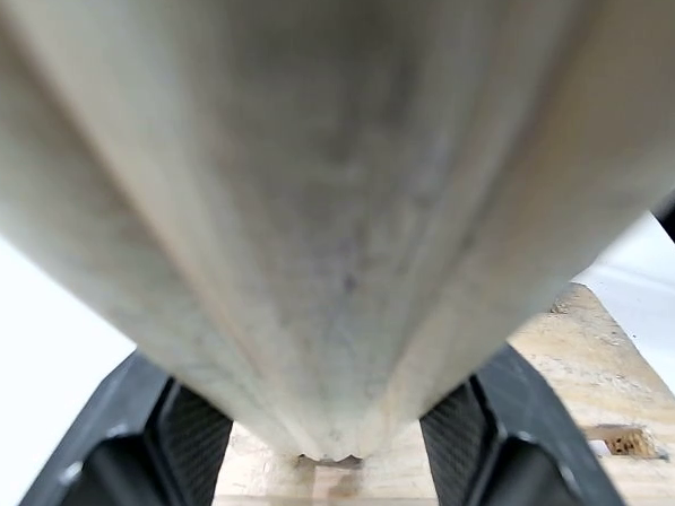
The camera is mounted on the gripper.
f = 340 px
camera depth of the leaning leg seen at (337, 200): 4.0cm
the spot at (363, 212) depth estimate: 4.1cm
the spot at (197, 387)/the spot at (81, 207) closer to camera: The spot at (81, 207)
range the leaning leg seen at (337, 200) to the spot at (25, 72): 3.2cm
the spot at (330, 465) z distance from camera: 9.8cm
the spot at (325, 469) vs the spot at (109, 386) nearer: The spot at (109, 386)
the spot at (25, 72) range from camera: 3.2cm
